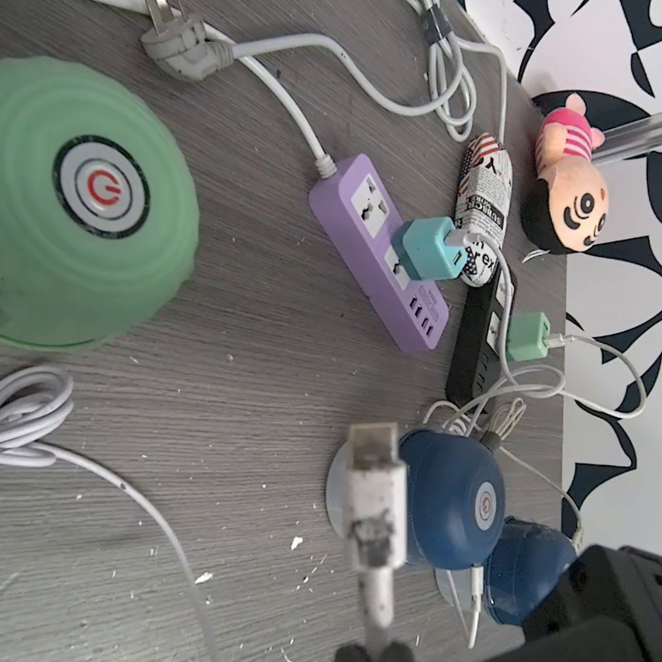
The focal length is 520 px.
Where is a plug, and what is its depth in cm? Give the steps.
Position in the image: (187, 54)
Edges: (153, 60), (197, 14)
Size in the image = √((197 - 153)² + (60 - 14)²) = 64 px
Real size ≈ 3.3 cm
Distance from the camera = focal length × real size / size in the image = 520 × 3.3 / 64 = 26.8 cm
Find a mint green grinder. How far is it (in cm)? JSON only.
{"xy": [42, 209], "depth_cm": 14.5}
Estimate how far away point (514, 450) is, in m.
0.641
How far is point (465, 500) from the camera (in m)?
0.325
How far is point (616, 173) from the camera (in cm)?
84.6
